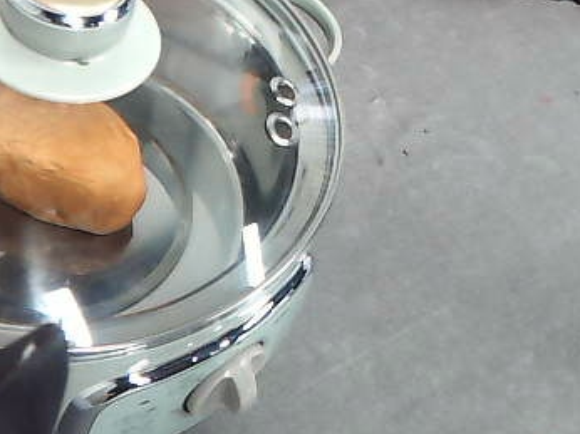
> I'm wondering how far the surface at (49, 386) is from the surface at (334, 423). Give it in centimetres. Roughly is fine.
Approximately 32 cm.
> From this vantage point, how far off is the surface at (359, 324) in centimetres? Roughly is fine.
Approximately 46 cm.
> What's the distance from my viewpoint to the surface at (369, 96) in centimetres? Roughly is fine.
Approximately 57 cm.
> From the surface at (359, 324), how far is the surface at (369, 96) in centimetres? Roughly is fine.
Approximately 19 cm.
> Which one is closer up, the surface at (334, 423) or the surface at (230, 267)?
The surface at (230, 267).
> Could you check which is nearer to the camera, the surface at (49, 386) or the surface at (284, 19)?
The surface at (49, 386).
